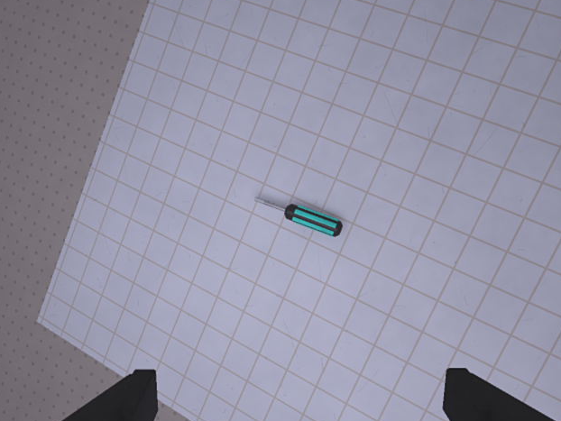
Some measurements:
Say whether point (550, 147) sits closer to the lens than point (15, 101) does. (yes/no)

Yes.

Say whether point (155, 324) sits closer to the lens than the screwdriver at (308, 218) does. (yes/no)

No.

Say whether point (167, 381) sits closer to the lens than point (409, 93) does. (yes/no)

No.

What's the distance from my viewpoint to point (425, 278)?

34.2 centimetres.

